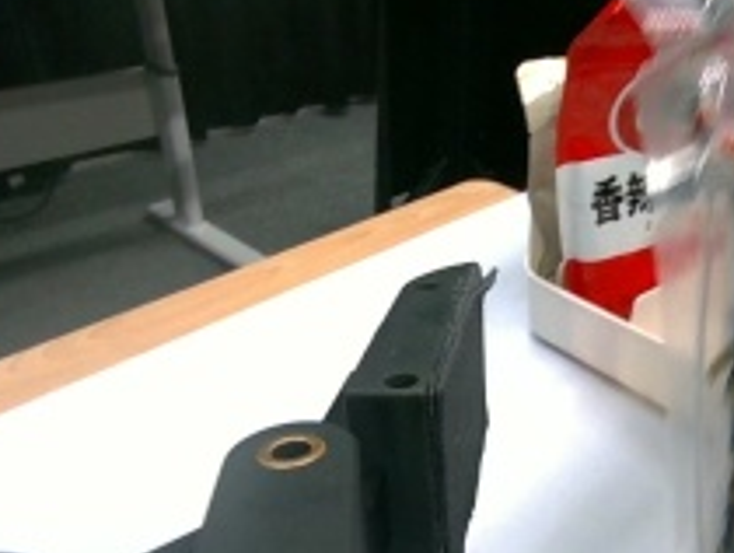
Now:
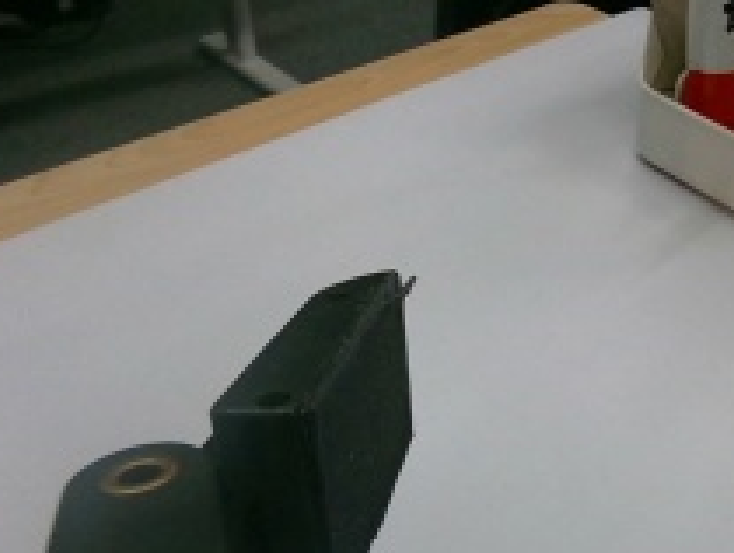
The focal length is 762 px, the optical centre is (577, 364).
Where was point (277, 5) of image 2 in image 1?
[226, 172]
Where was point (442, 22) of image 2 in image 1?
[380, 185]
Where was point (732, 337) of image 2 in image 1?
[616, 514]
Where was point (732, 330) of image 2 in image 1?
[616, 507]
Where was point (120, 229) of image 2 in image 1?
[10, 442]
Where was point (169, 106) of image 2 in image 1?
[114, 273]
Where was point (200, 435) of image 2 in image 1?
out of view
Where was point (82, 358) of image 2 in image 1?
out of view
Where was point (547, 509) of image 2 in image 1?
out of view
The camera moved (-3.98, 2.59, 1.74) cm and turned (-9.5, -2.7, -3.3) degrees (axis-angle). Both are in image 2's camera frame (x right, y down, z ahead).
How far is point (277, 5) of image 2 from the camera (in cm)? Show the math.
Match in image 1: (226, 172)
Lens distortion: small
Corrected for the turn = (226, 172) rotated by (9.5, 2.7, 3.3) degrees = (265, 16)
Disparity in x = 265 − 277 = -12 px
Pixels from centre = 265 − 577 = -312 px
Depth = (focal length × move right − pixels from centre × move ahead) ÷ disparity = (762 × (-3.98) − (-312) × 1.74) ÷ (-12) = (-3032.76 − (-542.88)) ÷ (-12) = -2489.88 ÷ (-12) = 207.5 cm
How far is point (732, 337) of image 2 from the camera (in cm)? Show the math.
Match in image 1: (616, 514)
Lens distortion: small
Corrected for the turn = (616, 514) rotated by (9.5, 2.7, 3.3) degrees = (646, 389)
Disparity in x = 646 − 732 = -86 px
Pixels from centre = 646 − 577 = 69 px
Depth = (focal length × move right − pixels from centre × move ahead) ÷ disparity = (762 × (-3.98) − 69 × 1.74) ÷ (-86) = (-3032.76 − 120.06) ÷ (-86) = -3152.82 ÷ (-86) = 36.7 cm
